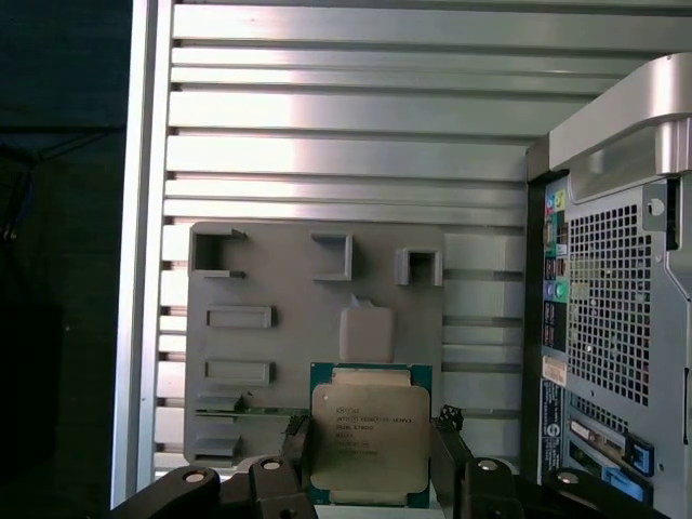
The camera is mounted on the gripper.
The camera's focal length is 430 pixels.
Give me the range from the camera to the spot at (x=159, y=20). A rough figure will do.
38 cm

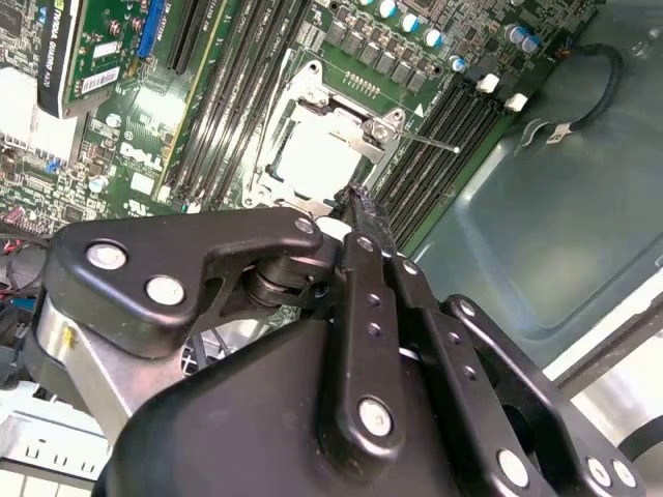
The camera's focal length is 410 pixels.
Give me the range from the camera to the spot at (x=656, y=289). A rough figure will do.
12 cm

